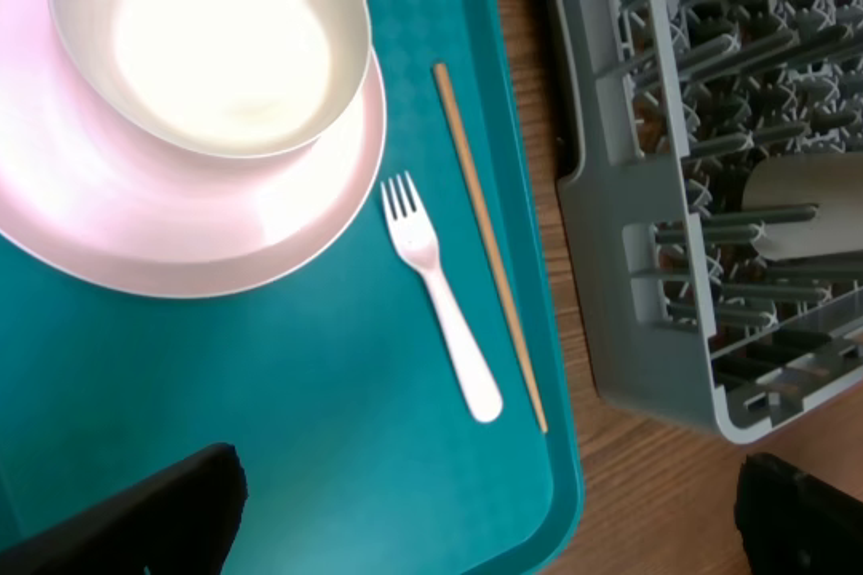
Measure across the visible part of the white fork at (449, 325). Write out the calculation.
Real size ≈ 15.7 cm
Endpoints: (390, 179), (488, 421)
Size in the image = √((488 - 390)² + (421 - 179)²) = 261 px
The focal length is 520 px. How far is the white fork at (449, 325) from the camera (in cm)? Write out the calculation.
Depth = focal length · real size / size in the image = 520 · 15.7 / 261 = 31.3 cm
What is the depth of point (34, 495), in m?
0.238
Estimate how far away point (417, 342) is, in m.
0.309
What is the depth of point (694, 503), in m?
0.422
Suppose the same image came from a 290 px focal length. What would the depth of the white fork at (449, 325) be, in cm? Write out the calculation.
Depth = focal length · real size / size in the image = 290 · 15.7 / 261 = 17.4 cm
